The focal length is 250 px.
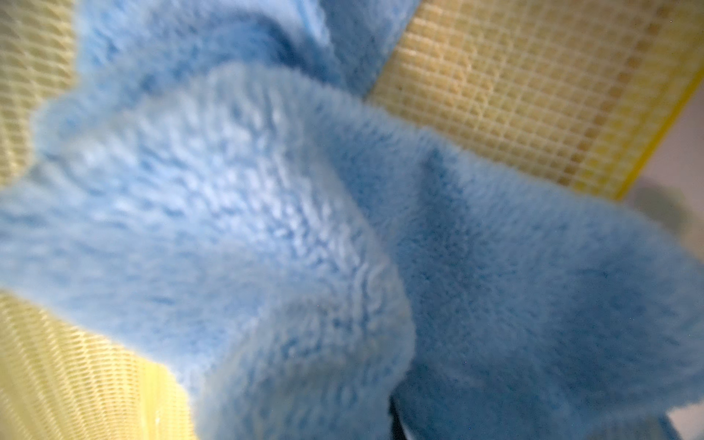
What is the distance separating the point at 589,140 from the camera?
0.225ft

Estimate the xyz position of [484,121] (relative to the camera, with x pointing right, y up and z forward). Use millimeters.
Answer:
(37, 27, 69)

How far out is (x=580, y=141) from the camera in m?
0.069

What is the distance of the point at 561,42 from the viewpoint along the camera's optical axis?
0.201 feet

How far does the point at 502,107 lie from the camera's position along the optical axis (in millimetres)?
68

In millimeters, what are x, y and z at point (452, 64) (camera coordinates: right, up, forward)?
(26, 39, 65)

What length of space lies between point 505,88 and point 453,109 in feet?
0.045

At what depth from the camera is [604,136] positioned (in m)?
0.068

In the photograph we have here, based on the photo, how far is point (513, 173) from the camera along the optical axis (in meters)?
0.067

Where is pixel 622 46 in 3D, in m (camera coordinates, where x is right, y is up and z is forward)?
(0.067, 0.041, 0.061)

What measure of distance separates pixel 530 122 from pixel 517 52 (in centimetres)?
1.7

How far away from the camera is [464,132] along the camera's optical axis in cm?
7.1

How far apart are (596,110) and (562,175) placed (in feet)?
0.055

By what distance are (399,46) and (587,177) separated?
6.5 cm

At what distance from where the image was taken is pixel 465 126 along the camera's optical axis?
0.070 meters

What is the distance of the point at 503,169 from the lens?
0.066m

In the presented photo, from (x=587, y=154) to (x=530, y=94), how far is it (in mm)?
24

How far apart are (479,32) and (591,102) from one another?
0.115ft
